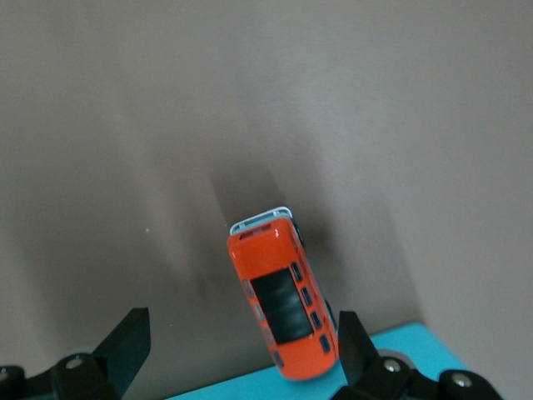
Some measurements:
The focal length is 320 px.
how far do the fingers have to go forward to get to the small orange toy bus at x=265, y=245
Report lengths in centimeters. Digits only.
4.6
The small orange toy bus at x=265, y=245 is the target. How far do I shift sideways and vertically to align (centimeters)?
0.9 to the right, 2.6 up
